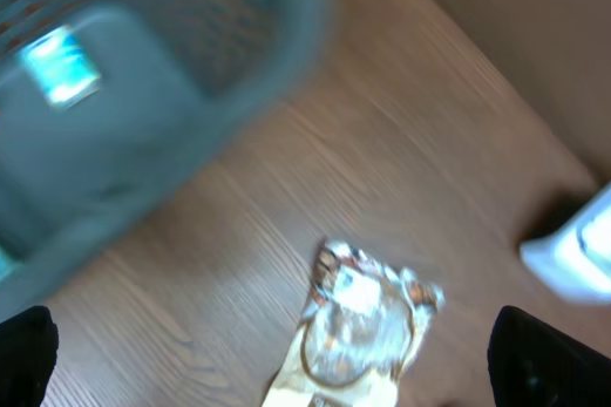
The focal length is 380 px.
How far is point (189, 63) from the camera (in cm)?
44.4
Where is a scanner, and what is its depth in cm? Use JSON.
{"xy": [584, 243], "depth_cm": 42.8}
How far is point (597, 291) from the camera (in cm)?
43.6
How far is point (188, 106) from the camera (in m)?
0.440
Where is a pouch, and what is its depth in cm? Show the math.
Location: (358, 325)
Edges: (300, 323), (411, 363)
Size in pixels = √((411 - 300)² + (363 - 323)²) = 118 px
True size ≈ 14.5 cm
Distance from the camera = focal length · true size / size in pixels = 380 · 14.5 / 118 = 46.7 cm
